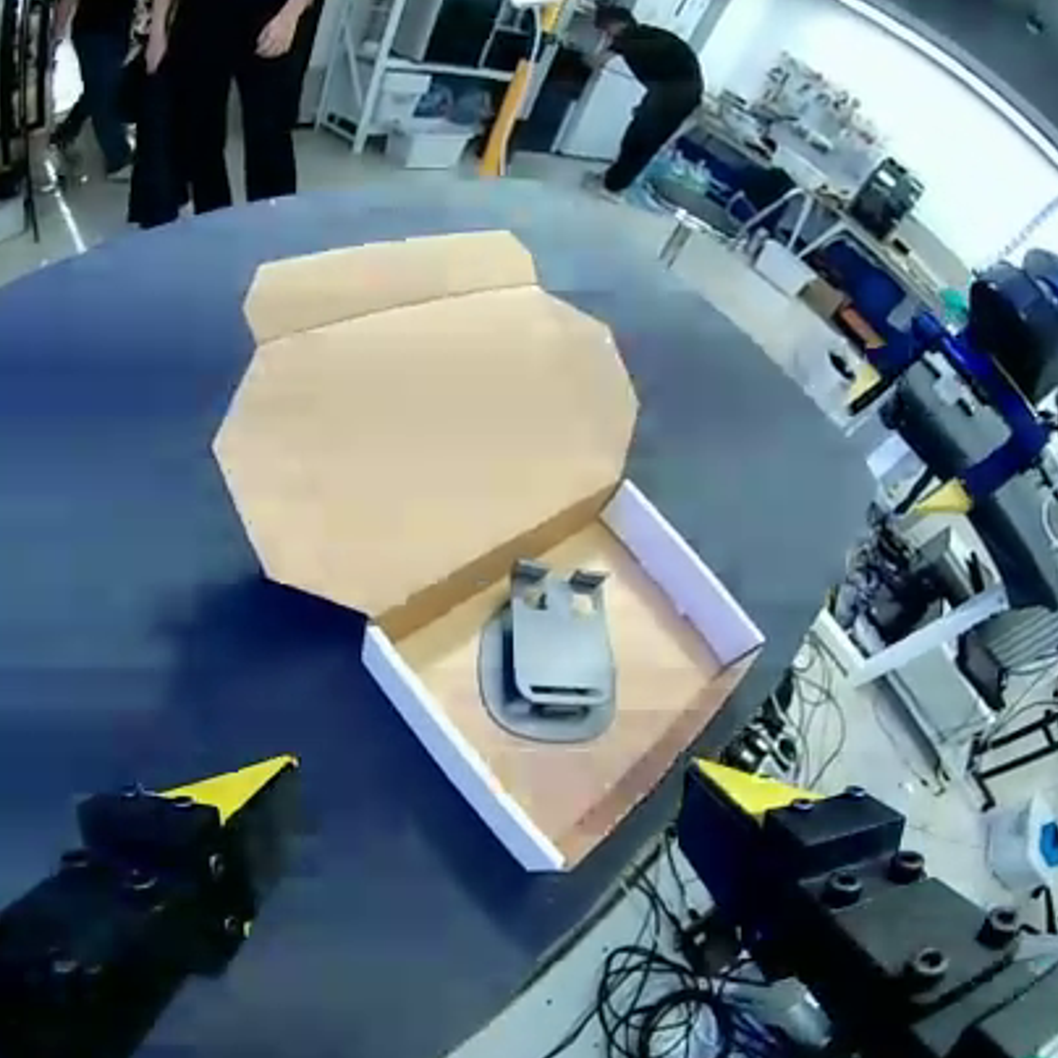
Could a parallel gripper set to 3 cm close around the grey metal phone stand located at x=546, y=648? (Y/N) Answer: N
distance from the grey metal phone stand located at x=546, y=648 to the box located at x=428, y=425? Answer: roughly 13.1 cm
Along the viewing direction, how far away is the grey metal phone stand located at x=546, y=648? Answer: roughly 29.2 cm
